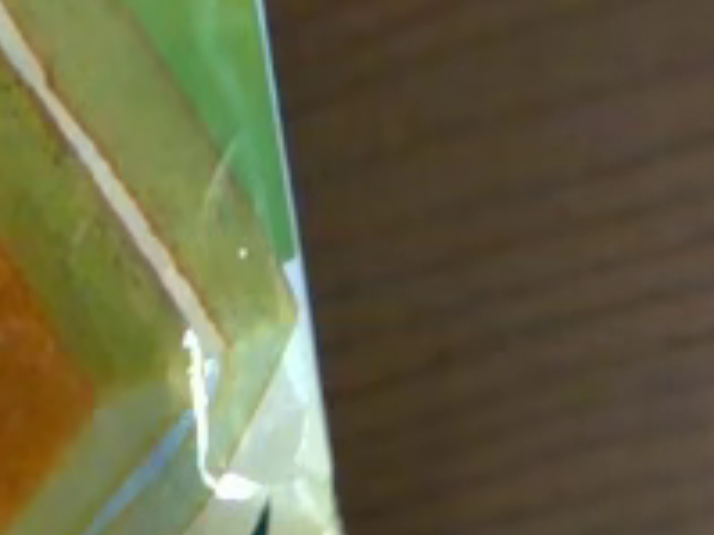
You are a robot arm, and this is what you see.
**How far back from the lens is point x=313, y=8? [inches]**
Depth: 3.7 inches.

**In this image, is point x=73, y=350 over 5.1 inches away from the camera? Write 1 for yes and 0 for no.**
0

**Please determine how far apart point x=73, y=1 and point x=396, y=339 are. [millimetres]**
Looks like 42 millimetres.

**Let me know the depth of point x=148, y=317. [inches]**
Estimated at 2.8 inches.

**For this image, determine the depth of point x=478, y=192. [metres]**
Estimated at 0.098 metres.

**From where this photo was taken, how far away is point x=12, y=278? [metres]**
Somewhere near 0.069 metres.

